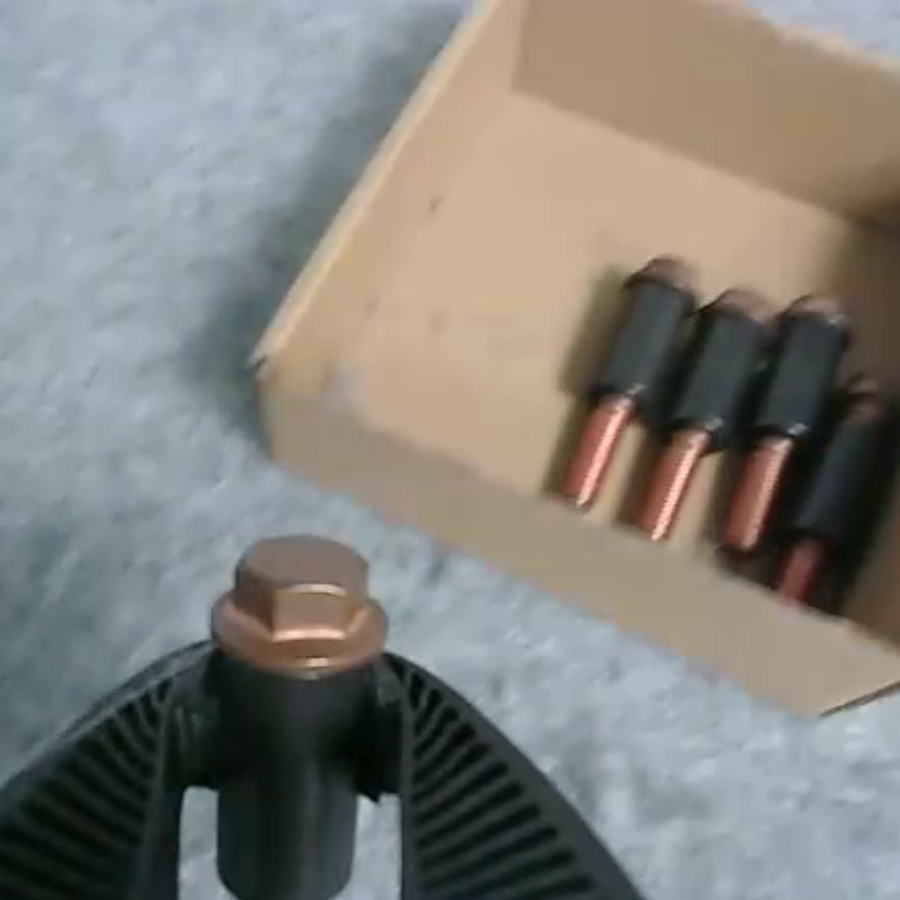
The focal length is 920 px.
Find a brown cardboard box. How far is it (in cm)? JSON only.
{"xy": [581, 138], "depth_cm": 28.7}
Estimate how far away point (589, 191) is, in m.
0.28
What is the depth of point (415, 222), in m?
0.26
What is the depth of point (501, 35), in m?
0.26
